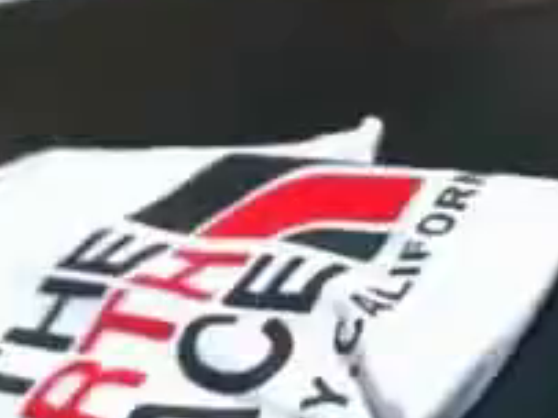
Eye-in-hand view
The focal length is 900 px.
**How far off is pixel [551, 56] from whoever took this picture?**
15 inches.

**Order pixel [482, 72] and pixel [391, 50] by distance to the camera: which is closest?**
Pixel [482, 72].

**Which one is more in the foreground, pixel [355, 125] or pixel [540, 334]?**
Pixel [540, 334].

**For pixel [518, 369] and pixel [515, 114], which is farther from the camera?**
Pixel [515, 114].

